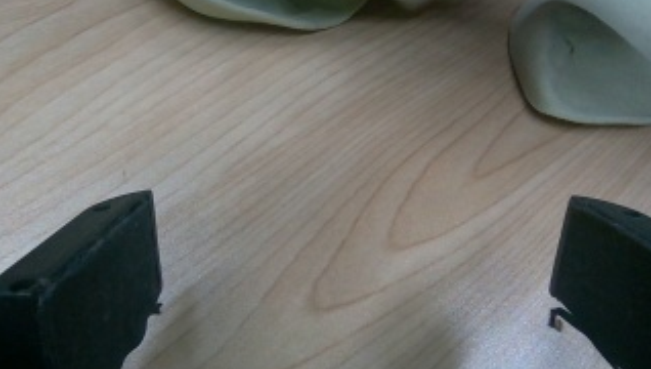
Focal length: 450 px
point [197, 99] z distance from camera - 14.0 centimeters
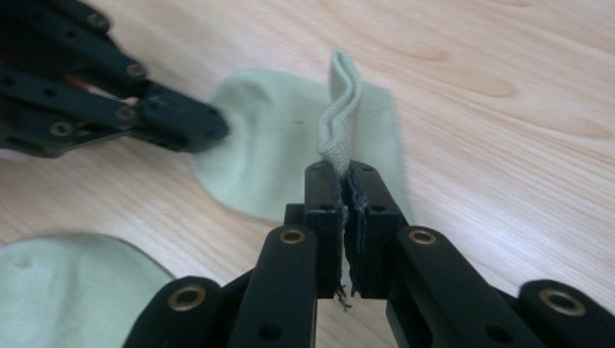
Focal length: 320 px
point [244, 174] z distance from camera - 16.3 centimeters
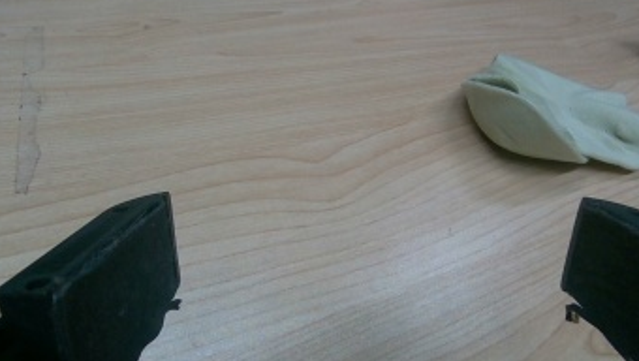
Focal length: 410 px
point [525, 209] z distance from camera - 17.8 centimeters
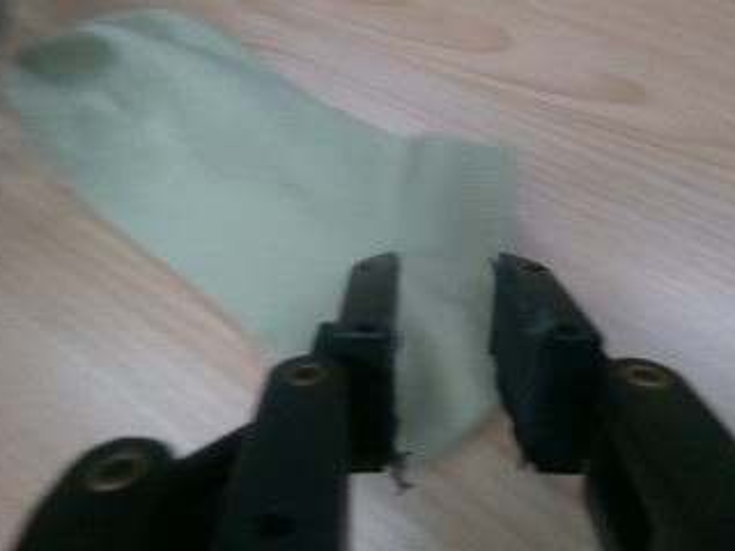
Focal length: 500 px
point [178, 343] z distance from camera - 16.4 centimeters
